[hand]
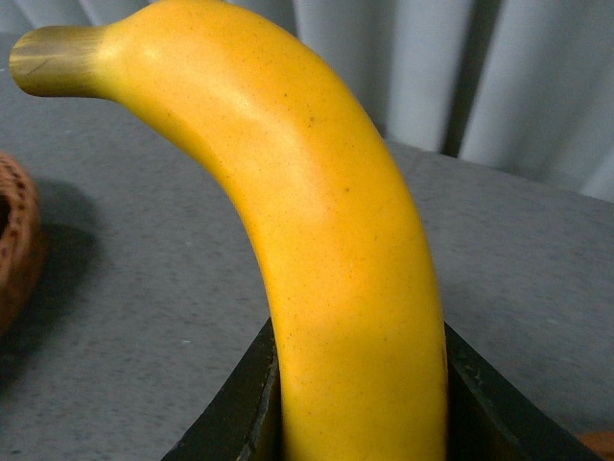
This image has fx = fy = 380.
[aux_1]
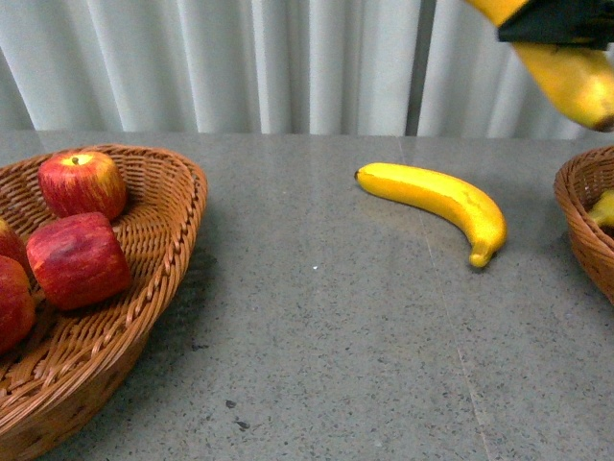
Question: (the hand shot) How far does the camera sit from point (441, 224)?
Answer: about 339 mm

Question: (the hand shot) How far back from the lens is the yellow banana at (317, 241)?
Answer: about 67 mm

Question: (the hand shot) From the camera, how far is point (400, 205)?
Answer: about 71 mm

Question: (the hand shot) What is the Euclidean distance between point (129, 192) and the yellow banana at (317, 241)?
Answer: about 391 mm

